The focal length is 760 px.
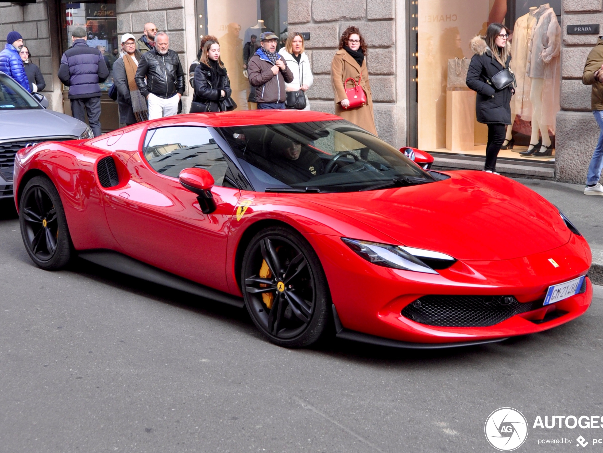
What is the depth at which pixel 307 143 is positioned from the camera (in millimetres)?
4695

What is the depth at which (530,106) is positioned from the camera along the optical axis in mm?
10225

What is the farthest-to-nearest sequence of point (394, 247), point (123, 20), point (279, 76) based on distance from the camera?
point (123, 20) > point (279, 76) > point (394, 247)

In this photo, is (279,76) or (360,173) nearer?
(360,173)

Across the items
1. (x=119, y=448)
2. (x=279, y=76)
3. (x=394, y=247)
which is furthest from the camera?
(x=279, y=76)

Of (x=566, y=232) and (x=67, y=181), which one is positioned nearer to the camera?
(x=566, y=232)

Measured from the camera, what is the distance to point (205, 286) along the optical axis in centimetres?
459

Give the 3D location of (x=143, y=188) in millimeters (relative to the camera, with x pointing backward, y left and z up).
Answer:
(-4881, 1019, 245)

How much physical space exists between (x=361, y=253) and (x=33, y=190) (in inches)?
129

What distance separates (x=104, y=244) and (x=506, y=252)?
282 centimetres

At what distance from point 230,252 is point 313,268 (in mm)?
643

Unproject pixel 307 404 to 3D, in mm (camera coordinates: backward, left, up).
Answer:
(-3385, -27, -795)

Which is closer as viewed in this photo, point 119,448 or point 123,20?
point 119,448

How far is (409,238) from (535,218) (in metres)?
1.00

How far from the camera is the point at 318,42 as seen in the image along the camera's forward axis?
1183 cm

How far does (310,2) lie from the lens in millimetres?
11828

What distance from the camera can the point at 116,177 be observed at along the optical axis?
5.15 m

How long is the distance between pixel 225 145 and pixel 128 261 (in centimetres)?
114

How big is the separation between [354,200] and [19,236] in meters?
4.26

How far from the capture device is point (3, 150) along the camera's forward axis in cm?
769

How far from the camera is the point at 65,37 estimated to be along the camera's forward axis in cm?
1761

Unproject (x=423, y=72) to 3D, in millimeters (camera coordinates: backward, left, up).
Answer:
(-11349, -1834, 2311)

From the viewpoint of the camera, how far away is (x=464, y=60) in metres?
10.9
